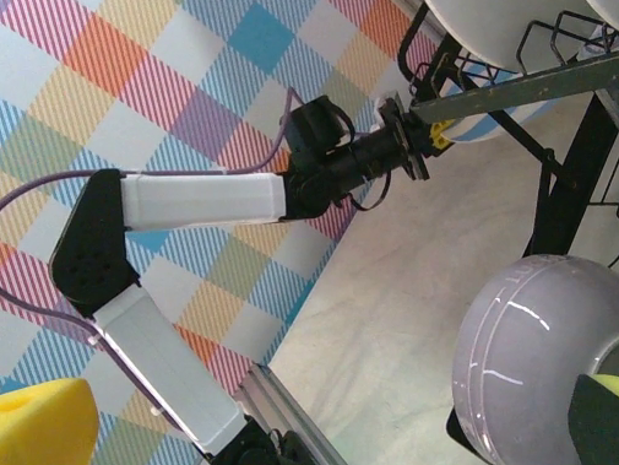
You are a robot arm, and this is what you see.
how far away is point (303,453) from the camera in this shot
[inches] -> Around 24.3 inches.
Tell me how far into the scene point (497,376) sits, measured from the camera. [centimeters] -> Around 28.0 centimeters.
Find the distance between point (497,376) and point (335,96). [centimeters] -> Around 67.4 centimeters.
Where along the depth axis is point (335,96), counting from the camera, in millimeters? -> Around 864 millimeters.
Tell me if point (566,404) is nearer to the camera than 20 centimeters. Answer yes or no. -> No.
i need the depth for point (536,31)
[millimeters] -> Around 252 millimeters.
